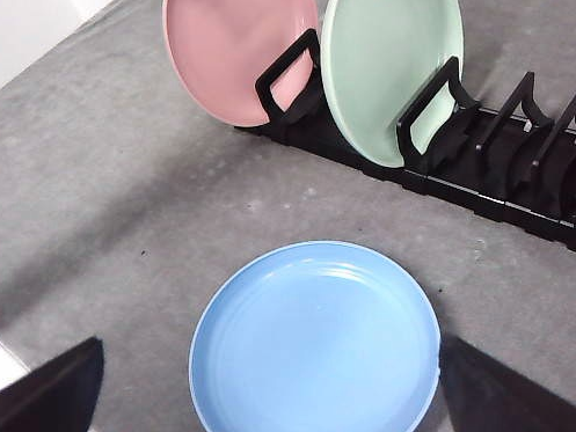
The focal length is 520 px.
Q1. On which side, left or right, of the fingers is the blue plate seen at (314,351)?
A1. right

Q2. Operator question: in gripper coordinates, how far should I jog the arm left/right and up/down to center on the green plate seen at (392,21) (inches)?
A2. right by 4.4 in, up by 2.9 in

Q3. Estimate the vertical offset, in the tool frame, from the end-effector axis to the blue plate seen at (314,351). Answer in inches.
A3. down by 6.9 in

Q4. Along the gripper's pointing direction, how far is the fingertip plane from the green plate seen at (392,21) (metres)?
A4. roughly 0.414 m

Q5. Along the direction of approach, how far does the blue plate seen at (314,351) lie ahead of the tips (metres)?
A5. roughly 0.256 m

